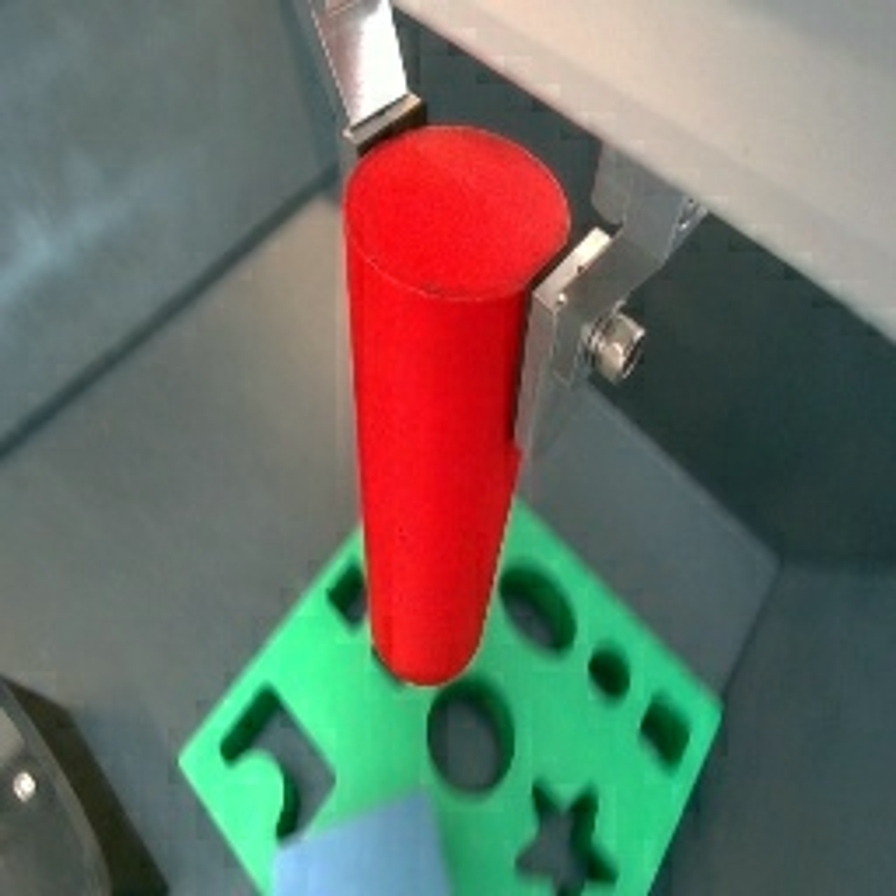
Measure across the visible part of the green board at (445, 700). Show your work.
Physical size: about 29.8 cm
Endpoints: (222, 700), (715, 700)
Size in pixels = 715 - 222 = 493 px
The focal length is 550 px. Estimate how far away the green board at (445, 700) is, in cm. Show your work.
Distance from the camera = focal length * physical size / size in pixels = 550 * 29.8 / 493 = 33.2 cm
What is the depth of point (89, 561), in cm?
39.8
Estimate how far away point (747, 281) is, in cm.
36.0
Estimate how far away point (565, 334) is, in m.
0.110
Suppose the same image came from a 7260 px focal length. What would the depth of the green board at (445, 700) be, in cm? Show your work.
Distance from the camera = focal length * physical size / size in pixels = 7260 * 29.8 / 493 = 438.8 cm
